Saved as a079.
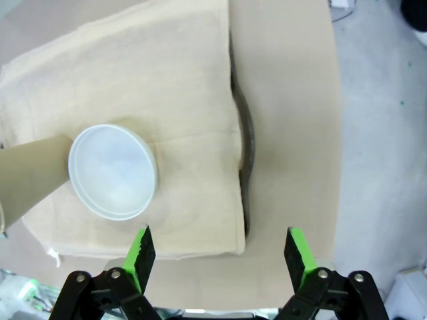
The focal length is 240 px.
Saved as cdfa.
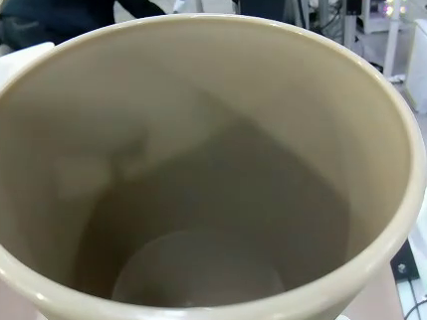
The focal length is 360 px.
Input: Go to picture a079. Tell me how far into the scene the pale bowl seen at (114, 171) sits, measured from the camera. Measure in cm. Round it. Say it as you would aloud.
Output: Thirty centimetres
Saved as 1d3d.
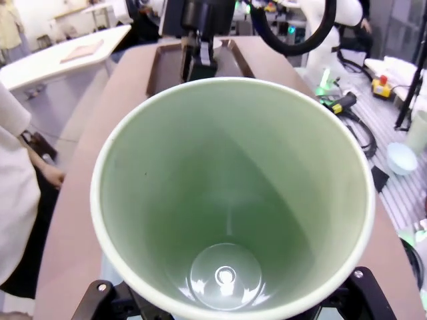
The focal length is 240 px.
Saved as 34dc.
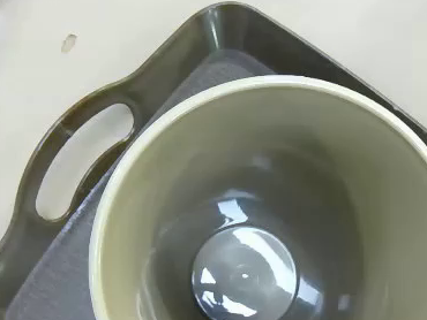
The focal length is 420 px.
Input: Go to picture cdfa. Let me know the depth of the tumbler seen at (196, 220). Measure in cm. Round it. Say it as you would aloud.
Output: Thirteen centimetres
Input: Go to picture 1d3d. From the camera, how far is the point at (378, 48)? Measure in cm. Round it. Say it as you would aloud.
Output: Two hundred sixty-eight centimetres
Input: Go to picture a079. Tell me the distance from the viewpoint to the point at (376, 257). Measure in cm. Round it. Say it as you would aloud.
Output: One hundred thirty-three centimetres
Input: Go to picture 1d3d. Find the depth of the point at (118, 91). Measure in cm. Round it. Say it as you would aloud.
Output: Sixty-five centimetres
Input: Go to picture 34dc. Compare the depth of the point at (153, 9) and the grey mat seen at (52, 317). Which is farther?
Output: The point at (153, 9)
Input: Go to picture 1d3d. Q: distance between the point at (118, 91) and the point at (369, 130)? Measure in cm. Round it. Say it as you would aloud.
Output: Eighty-two centimetres
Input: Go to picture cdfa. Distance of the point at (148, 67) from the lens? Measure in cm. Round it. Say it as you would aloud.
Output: Eleven centimetres
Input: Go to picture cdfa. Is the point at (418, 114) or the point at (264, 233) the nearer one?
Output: The point at (264, 233)
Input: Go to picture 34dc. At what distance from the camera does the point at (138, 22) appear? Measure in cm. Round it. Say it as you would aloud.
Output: Twenty-nine centimetres
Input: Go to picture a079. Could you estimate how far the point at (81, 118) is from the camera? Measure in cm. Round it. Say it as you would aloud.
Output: Twenty-nine centimetres
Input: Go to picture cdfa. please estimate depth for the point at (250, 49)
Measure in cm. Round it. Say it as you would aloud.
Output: Eleven centimetres
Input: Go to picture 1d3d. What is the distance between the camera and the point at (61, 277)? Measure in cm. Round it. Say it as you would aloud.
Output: Twenty-nine centimetres
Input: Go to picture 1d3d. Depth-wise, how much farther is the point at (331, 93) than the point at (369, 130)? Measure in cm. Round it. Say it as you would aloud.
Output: Fifteen centimetres
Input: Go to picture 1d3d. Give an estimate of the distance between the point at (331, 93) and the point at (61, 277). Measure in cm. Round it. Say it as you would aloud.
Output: One hundred one centimetres
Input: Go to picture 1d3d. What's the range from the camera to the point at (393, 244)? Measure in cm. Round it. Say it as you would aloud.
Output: Thirty centimetres
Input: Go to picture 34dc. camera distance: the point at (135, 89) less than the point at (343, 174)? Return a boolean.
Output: False
